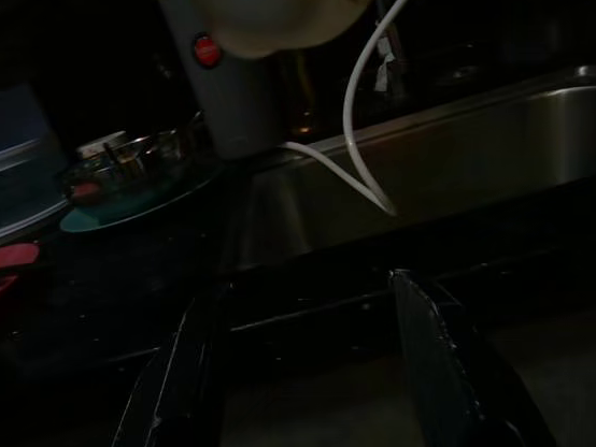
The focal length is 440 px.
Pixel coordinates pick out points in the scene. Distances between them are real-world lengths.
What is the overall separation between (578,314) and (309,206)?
0.40 meters

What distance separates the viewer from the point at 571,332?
232mm

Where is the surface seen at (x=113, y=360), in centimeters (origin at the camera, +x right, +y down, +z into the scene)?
(-9.7, 7.2, 22.5)

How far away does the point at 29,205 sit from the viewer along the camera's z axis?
0.64 metres

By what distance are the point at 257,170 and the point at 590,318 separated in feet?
1.49

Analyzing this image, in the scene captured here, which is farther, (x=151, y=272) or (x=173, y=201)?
(x=173, y=201)

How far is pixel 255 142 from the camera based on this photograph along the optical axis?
2.055ft

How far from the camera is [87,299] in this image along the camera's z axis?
30.9cm

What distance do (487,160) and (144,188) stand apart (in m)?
0.45

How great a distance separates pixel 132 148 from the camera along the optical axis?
44.5 centimetres

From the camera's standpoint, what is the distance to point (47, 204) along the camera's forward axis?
0.63m

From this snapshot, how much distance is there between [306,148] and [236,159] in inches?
4.02

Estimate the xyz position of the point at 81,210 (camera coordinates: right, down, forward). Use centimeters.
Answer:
(-23.1, -1.5, 45.3)

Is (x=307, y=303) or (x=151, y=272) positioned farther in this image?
(x=151, y=272)

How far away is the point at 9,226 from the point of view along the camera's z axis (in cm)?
58.9

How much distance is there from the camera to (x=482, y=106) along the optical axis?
23.75 inches

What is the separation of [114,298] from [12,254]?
0.22 meters

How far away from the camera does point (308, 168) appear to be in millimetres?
621

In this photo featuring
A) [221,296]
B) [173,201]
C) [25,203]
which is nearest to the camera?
[221,296]

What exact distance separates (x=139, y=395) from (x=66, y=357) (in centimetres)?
20.3

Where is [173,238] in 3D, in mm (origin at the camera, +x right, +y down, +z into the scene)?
(-115, 13, 398)

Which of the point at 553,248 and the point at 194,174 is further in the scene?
the point at 194,174

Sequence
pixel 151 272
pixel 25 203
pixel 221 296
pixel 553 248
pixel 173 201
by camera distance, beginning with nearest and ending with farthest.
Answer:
pixel 221 296
pixel 553 248
pixel 151 272
pixel 173 201
pixel 25 203
